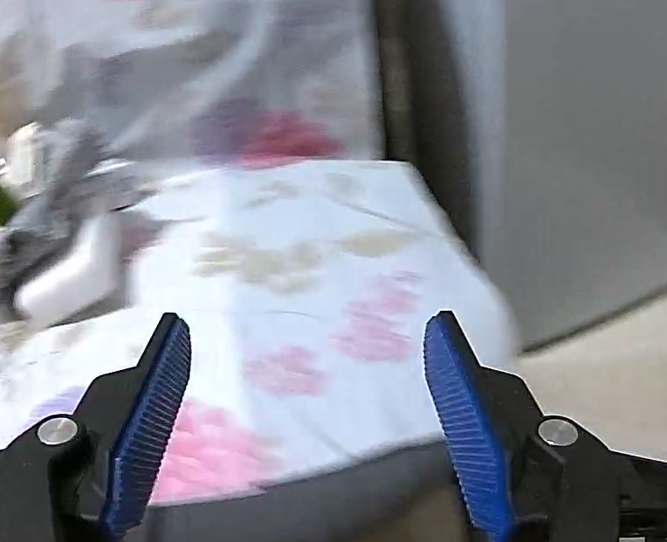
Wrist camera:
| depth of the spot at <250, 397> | 29.0 cm. |
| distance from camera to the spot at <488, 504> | 7.5 cm. |
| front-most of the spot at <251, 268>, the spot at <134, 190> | The spot at <251, 268>. |
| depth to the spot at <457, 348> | 10.4 cm. |
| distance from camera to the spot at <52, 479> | 6.6 cm. |
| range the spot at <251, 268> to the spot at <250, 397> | 11.6 cm. |
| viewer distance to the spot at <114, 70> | 44.8 cm. |
